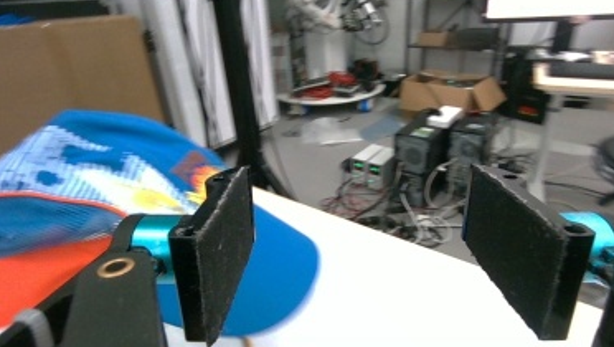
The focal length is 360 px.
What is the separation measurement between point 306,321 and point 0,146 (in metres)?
1.655

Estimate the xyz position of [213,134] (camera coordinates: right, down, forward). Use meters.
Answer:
(-0.345, -0.144, 1.348)

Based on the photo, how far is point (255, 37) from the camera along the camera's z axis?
2.175 m

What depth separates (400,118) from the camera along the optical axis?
2.865 metres

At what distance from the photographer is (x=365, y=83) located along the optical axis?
312.9 centimetres

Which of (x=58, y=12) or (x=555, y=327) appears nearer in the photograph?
(x=555, y=327)

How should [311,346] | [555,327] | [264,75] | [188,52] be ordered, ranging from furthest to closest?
1. [264,75]
2. [188,52]
3. [311,346]
4. [555,327]

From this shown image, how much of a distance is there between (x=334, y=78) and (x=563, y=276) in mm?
3091

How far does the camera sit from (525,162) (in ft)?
6.227

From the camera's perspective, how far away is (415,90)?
2639 mm

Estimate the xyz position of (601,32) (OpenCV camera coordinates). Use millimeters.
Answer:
(1749, -840, 2051)

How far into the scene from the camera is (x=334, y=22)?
9.152 ft

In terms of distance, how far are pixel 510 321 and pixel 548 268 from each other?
0.369m

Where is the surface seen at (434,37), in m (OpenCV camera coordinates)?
(1.066, -1.136, 2.948)

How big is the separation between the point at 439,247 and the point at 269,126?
1.730 meters

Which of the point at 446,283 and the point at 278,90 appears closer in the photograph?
the point at 446,283

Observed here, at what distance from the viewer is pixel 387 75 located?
341.2 cm

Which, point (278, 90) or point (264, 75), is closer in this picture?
point (264, 75)

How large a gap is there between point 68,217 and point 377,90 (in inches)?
123.00

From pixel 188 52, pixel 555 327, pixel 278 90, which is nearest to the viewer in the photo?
pixel 555 327

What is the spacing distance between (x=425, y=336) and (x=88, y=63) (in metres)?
1.820

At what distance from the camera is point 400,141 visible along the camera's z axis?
5.320ft

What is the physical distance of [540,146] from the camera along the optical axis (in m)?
1.586
